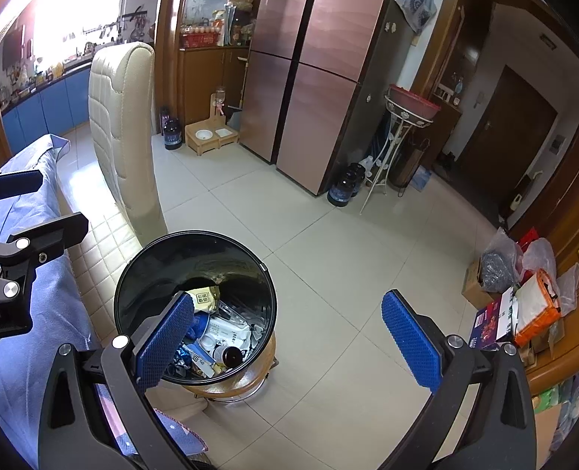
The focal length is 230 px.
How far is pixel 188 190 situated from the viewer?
1339 millimetres

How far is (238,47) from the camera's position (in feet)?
4.33

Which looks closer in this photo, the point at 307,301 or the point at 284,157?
the point at 307,301

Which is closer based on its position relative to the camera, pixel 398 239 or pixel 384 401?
pixel 384 401

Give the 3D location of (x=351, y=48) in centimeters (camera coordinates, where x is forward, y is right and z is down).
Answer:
(80.3, 30.1, -89.3)

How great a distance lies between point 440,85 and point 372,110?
1.69 m

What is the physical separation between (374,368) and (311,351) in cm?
32.4

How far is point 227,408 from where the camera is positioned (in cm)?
67.5

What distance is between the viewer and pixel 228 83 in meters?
1.53

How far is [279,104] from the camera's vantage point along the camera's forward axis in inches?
50.73

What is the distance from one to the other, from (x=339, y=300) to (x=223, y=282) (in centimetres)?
78.9

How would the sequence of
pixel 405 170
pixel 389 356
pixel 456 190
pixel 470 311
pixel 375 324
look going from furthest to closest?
pixel 456 190, pixel 405 170, pixel 470 311, pixel 375 324, pixel 389 356

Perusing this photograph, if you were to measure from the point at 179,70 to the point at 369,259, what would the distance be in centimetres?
184.9

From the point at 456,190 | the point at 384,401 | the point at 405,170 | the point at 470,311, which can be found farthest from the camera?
the point at 456,190

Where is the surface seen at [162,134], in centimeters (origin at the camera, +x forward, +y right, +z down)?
(169.8, -113.6, -89.9)

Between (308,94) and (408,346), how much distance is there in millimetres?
1335

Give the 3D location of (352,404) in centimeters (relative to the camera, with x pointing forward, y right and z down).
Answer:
(76.5, 27.2, 72.8)

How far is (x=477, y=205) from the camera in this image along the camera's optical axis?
221.2 cm

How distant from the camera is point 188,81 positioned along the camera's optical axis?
1.27 m

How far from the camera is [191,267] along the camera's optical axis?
1.260 ft

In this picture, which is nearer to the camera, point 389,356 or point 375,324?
point 389,356

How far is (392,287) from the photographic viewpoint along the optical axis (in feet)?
3.90

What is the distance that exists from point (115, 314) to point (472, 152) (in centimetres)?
387.1
